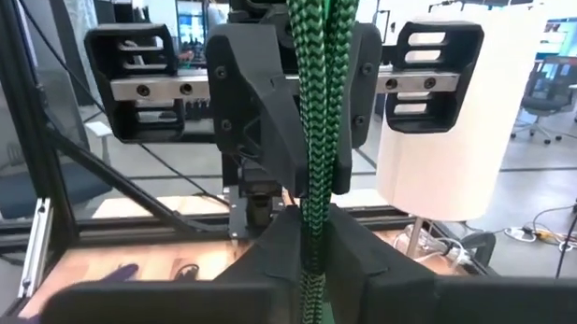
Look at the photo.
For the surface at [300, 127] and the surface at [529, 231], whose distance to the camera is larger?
the surface at [529, 231]

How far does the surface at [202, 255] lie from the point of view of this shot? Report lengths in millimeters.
555 mm

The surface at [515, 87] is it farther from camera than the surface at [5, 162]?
no

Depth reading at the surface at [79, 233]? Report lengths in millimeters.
558 mm

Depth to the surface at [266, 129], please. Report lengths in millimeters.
109 mm

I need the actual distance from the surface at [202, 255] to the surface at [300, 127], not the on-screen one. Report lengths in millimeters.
518 mm

